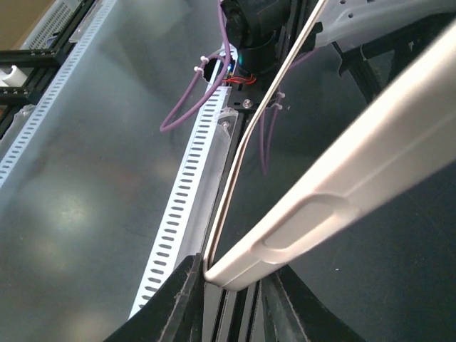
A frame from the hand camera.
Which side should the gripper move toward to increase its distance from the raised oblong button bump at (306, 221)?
Left
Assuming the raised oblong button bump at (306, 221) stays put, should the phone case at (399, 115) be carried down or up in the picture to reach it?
Down
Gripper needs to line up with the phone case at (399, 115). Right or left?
Right
